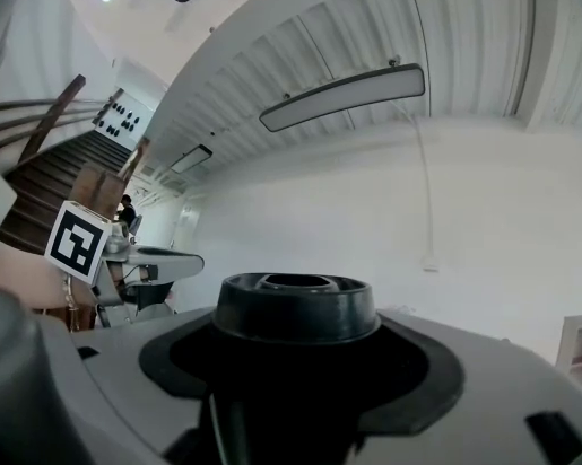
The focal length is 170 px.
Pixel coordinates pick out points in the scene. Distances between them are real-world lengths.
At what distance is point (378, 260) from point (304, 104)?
1231 mm

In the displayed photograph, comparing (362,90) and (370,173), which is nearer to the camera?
(362,90)

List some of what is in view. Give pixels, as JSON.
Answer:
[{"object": "hair dryer", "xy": [294, 306]}]

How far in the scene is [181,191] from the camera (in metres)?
4.147

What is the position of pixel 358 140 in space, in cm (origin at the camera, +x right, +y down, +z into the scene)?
(67.3, -92.1, 150.2)

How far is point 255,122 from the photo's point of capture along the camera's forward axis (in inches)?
72.14

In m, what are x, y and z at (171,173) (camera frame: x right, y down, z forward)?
(-2.810, -1.365, 3.424)

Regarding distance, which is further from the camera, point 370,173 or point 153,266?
point 370,173

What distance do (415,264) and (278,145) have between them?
209.8 centimetres

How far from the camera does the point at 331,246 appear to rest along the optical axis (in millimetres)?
1299

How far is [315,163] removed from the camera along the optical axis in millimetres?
1717

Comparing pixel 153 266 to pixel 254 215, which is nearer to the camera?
pixel 153 266

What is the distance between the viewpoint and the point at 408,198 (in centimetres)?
106.8

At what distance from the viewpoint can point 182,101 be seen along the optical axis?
1.364 meters

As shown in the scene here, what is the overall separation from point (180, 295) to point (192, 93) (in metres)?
2.771

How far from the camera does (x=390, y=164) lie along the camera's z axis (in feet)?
4.036

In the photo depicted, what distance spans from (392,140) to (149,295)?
1814 millimetres

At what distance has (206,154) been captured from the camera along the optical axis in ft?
6.837
